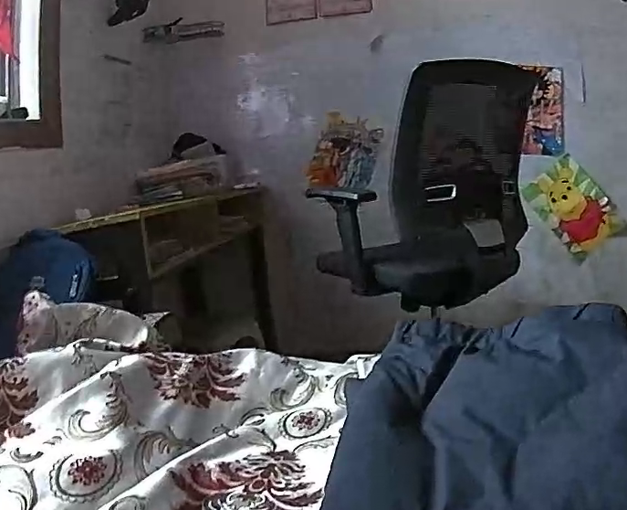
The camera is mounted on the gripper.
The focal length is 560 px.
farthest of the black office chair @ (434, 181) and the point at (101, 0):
point at (101, 0)
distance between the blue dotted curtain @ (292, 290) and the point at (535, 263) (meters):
not in the image
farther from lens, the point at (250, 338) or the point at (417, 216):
point at (250, 338)
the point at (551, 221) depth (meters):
2.08
